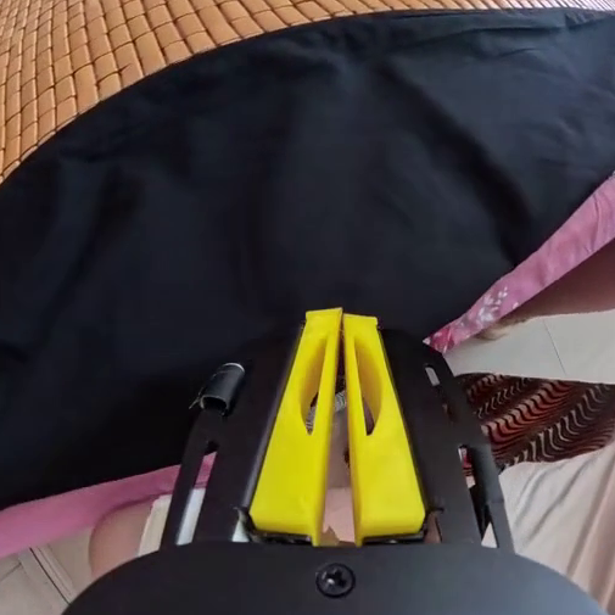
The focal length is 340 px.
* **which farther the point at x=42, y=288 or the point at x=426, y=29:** The point at x=426, y=29.
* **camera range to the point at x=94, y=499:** 22.6 centimeters.
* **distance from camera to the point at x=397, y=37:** 24.8 centimeters.
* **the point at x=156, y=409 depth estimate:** 19.9 centimeters.
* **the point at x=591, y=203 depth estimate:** 25.1 centimeters.
